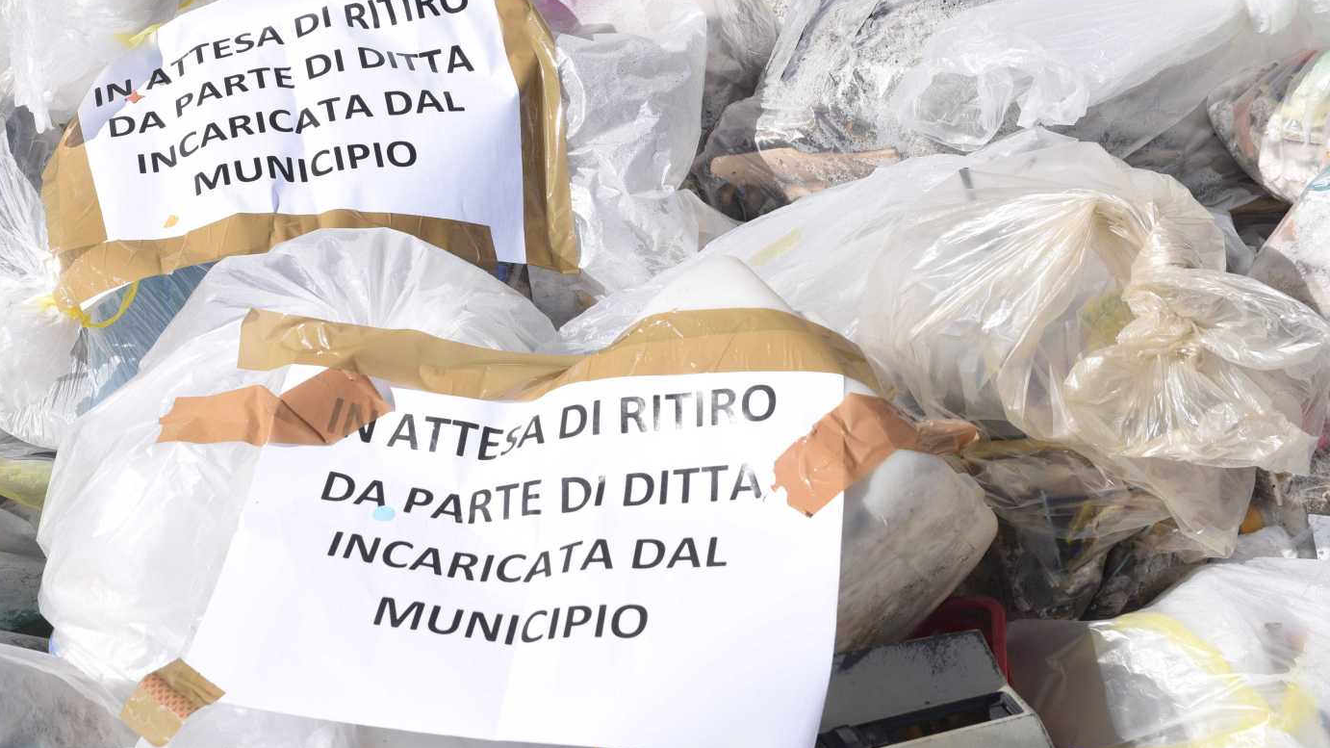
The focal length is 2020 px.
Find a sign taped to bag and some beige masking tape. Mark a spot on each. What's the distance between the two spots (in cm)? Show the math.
Sign taped to bag: pixel (546, 532), depth ≈ 94.4 cm
Beige masking tape: pixel (278, 414), depth ≈ 97.1 cm
Offset across the image ≈ 14.0 cm
Depth offset = 97.1 - 94.4 = 2.7 cm
Distance = sqrt(offset across the image^2 + depth offset^2) = sqrt(14.0^2 + 2.7^2) = 14.3 cm
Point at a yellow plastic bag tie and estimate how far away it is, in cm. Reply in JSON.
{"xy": [1207, 744], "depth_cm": 94.5}
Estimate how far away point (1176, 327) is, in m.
0.98
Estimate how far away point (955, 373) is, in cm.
104.0
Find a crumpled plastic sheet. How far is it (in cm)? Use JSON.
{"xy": [1056, 318], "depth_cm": 100.3}
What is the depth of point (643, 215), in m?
1.20
